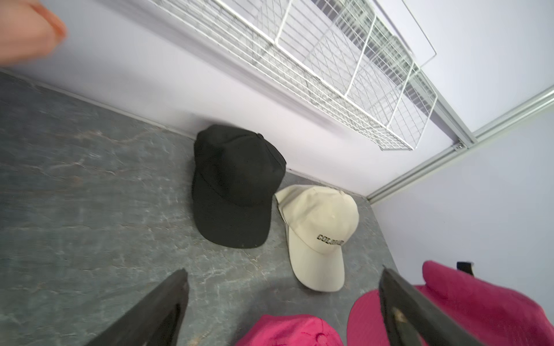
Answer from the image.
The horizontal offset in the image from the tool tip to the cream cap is 8.8cm right.
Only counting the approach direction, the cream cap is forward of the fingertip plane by 28.1cm.
